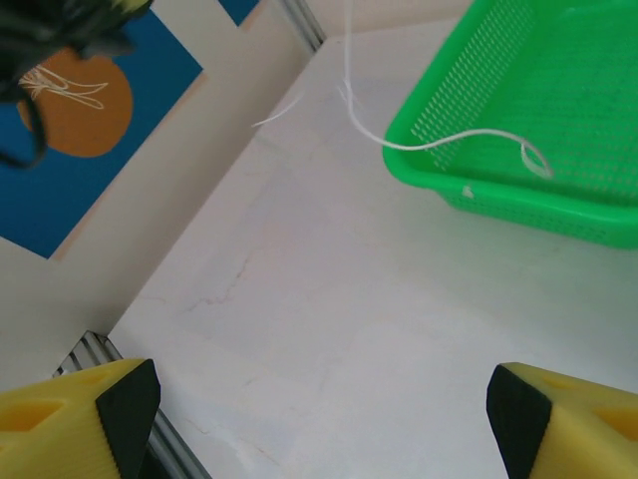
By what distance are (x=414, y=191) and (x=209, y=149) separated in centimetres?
44.3

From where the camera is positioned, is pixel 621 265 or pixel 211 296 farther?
pixel 211 296

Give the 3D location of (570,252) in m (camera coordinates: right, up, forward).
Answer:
(0.217, -0.011, 0.332)

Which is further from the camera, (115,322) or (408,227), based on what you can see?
(115,322)

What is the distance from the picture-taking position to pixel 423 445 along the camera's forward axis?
0.314 meters

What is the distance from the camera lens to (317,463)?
1.152ft

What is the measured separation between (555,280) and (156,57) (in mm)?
653

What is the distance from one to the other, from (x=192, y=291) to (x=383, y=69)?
460 mm

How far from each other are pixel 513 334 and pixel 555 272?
0.065 meters

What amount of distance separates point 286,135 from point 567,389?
649 mm

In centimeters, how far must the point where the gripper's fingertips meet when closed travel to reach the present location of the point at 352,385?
30.0

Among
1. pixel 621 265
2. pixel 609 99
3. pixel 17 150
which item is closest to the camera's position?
pixel 621 265

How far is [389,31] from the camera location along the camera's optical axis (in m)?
0.685

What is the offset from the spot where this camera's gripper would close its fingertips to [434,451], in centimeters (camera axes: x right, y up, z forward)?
(9.1, -13.4, 21.4)

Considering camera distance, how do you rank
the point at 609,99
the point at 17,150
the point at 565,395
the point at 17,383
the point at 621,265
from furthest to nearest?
1. the point at 17,383
2. the point at 17,150
3. the point at 609,99
4. the point at 621,265
5. the point at 565,395

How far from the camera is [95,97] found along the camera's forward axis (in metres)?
0.595

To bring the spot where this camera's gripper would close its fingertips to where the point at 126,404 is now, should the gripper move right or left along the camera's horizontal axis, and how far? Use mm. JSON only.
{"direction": "left", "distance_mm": 41}

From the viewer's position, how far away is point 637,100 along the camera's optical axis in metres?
0.366

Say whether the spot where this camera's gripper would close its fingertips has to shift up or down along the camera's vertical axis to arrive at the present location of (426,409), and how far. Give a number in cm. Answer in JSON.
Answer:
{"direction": "down", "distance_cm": 10.9}

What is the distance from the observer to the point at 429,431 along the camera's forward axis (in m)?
0.317

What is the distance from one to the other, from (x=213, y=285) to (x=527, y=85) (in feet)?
1.559

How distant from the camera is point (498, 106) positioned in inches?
17.65

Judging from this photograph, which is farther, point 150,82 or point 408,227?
point 150,82

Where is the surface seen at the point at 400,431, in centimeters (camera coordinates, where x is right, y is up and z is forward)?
(7.0, -16.2, 32.9)

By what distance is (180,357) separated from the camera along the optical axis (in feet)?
1.706

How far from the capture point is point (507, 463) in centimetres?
8.7

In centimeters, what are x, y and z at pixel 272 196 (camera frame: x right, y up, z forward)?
(-6.9, 6.7, 60.6)
